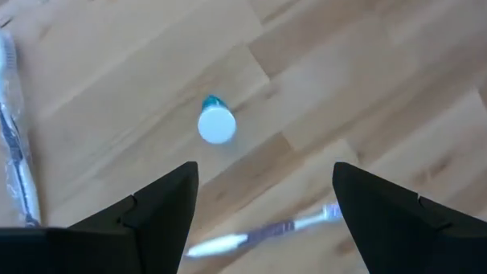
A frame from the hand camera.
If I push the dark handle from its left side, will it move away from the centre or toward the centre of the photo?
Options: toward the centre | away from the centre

toward the centre

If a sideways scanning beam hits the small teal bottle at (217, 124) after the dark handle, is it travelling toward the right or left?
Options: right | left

right

